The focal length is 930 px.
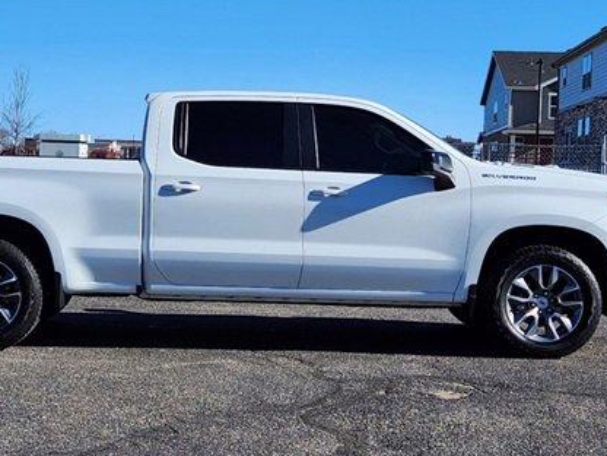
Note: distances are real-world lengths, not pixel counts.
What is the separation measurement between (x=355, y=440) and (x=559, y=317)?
271 centimetres

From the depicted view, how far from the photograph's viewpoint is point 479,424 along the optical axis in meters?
5.19

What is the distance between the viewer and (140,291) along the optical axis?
22.6 feet

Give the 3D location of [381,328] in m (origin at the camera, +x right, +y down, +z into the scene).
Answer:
(0.69, 0.89, 8.38)

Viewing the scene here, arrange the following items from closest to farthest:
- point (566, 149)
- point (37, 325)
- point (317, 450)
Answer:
point (317, 450) < point (37, 325) < point (566, 149)

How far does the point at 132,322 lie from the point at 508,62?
54374mm

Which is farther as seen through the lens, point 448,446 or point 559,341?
point 559,341

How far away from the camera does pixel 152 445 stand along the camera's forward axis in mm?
4629

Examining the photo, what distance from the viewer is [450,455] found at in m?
4.66

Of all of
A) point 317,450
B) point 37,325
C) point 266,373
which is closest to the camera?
point 317,450

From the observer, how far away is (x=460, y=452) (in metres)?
4.72

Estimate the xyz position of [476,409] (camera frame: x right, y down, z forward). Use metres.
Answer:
(0.99, 1.05, 5.49)

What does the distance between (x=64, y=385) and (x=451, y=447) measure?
2.43 metres

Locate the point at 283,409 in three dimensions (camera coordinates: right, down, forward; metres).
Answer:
(-0.11, 1.03, 5.34)

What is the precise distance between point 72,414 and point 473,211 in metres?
3.31

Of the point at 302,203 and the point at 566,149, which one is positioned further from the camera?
the point at 566,149

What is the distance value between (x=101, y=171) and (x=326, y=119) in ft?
5.66

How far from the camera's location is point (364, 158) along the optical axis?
6.99 m

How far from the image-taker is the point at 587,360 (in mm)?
7049

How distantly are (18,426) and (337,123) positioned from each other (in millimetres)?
3344

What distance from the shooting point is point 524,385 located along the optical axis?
615 cm

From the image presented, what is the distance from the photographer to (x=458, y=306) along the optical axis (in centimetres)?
706
